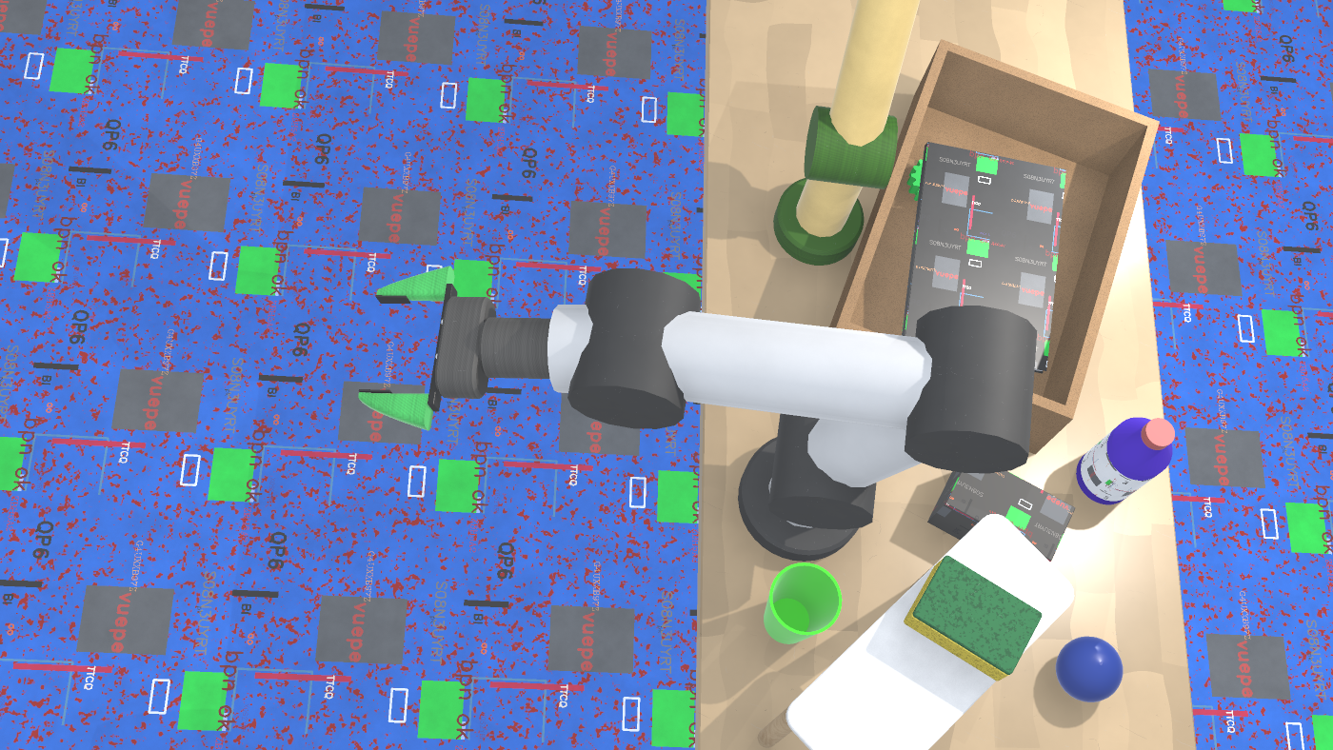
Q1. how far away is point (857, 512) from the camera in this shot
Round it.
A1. around 5 ft

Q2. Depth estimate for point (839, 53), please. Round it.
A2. around 6 ft

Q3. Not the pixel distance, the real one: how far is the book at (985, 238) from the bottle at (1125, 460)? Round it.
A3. around 1 ft

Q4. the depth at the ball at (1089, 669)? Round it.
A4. around 5 ft

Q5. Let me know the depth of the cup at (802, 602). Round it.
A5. around 5 ft

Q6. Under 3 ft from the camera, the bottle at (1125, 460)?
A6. no

